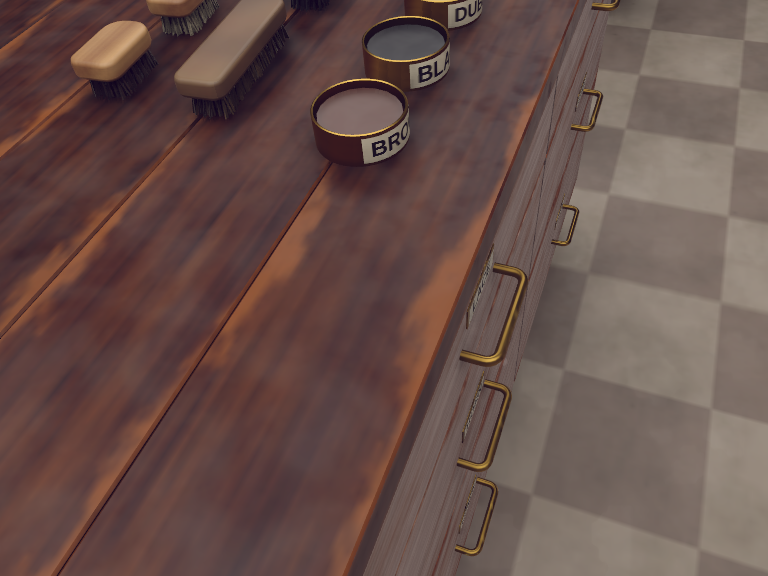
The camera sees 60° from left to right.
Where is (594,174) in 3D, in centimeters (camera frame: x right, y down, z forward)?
(59.0, -31.8, 184.8)

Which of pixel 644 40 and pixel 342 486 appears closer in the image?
pixel 342 486

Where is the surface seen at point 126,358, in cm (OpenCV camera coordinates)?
(-16.6, 4.6, 42.6)

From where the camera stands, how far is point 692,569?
116.0 centimetres

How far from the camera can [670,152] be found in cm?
188.5

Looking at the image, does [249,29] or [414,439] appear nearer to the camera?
[414,439]

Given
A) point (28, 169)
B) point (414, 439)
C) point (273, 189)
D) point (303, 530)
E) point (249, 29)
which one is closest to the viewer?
point (303, 530)

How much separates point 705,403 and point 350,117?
1144mm

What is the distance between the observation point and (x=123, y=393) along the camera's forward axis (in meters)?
0.409

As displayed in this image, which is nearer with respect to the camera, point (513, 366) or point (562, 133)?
point (562, 133)

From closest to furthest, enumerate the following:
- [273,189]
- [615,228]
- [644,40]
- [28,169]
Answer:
1. [273,189]
2. [28,169]
3. [615,228]
4. [644,40]

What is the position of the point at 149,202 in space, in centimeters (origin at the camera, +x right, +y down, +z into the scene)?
(-18.7, -6.8, 52.5)

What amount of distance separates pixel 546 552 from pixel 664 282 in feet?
2.394

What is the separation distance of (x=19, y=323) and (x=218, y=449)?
0.184 m

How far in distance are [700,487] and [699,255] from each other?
618 millimetres

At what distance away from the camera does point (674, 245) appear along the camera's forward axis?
1.655 meters

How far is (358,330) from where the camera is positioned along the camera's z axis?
1.402 feet

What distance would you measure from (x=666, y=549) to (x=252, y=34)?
3.631 feet

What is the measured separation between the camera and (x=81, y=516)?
0.359m

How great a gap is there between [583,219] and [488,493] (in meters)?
0.807

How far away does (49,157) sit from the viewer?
573mm

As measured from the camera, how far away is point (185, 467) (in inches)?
14.70

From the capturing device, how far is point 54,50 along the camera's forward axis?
69.5 centimetres
